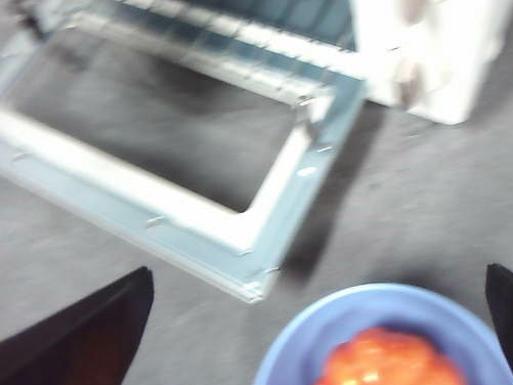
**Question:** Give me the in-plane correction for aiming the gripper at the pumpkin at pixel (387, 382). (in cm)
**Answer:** right: 3.2 and down: 10.5

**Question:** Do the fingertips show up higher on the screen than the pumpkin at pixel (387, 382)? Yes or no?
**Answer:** Yes

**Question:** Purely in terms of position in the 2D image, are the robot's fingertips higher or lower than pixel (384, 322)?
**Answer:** Higher

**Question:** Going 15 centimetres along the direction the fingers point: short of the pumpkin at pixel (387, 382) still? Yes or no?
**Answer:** No

